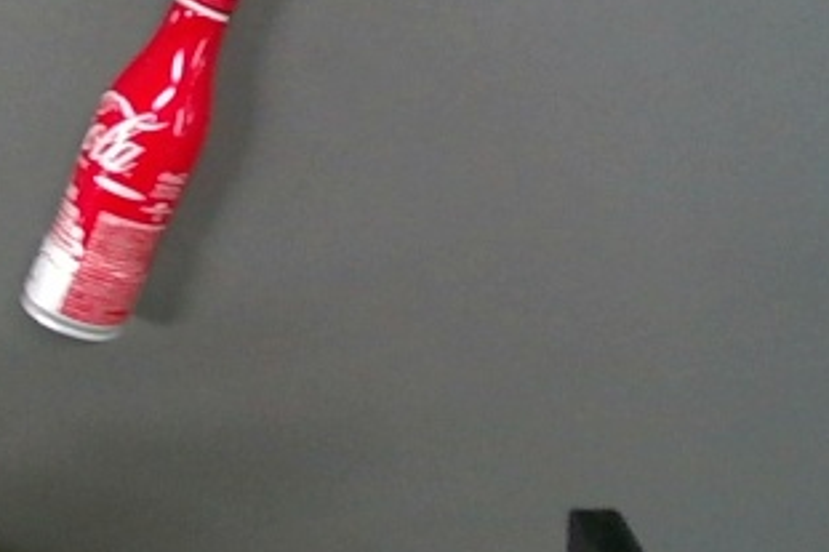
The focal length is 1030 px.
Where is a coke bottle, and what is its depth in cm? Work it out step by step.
Position in the image: (142, 142)
Edges: (88, 128), (191, 172)
Span in pixels = sqrt((191 - 88)^2 + (172 - 128)^2) = 112 px
Real span ≈ 5.1 cm
Distance from the camera = focal length * real span / span in pixels = 1030 * 5.1 / 112 = 46.9 cm
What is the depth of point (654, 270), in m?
0.52
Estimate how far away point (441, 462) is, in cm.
54.5
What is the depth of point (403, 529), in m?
0.55
